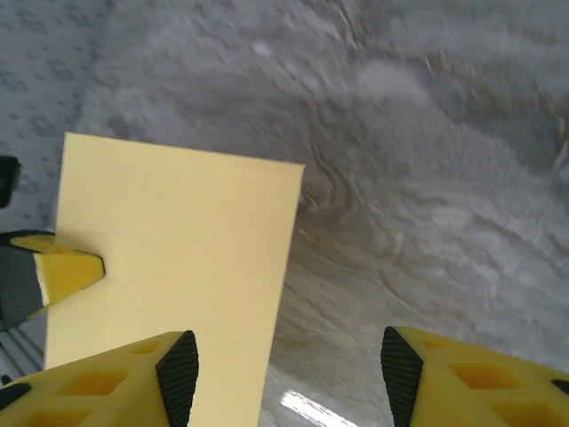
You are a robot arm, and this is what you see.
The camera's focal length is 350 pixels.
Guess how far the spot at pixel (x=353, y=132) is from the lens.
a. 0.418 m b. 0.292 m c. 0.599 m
b.

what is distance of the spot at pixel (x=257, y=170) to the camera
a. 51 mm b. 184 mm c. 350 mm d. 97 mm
b.

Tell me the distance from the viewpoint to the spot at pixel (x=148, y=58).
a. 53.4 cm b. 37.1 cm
a.

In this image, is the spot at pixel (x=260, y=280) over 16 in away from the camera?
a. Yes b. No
b.

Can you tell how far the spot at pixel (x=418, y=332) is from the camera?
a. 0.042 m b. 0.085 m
b.

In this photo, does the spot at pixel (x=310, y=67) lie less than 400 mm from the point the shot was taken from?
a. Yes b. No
a.

